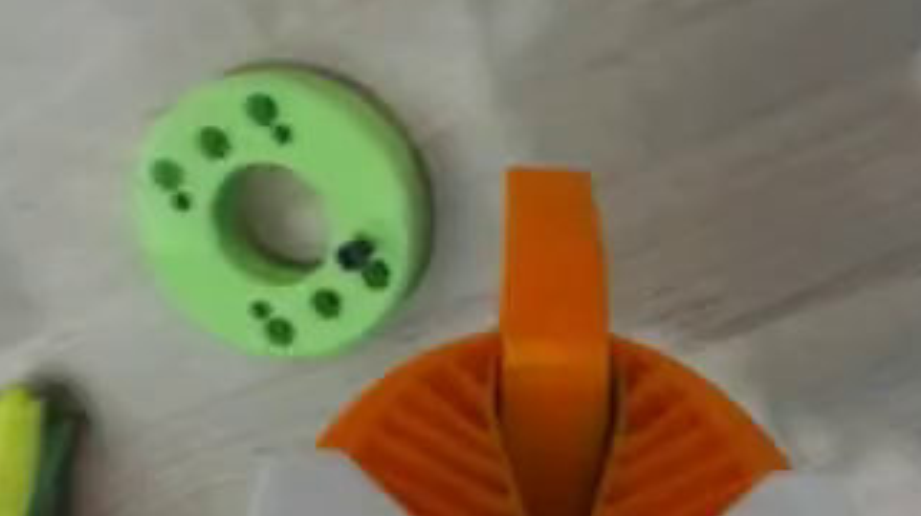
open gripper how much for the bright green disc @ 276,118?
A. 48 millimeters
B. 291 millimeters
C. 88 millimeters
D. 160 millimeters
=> C.
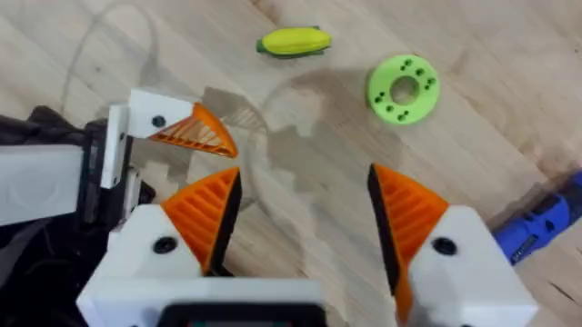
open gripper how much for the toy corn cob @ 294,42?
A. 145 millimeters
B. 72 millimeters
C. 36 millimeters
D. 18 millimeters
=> C.
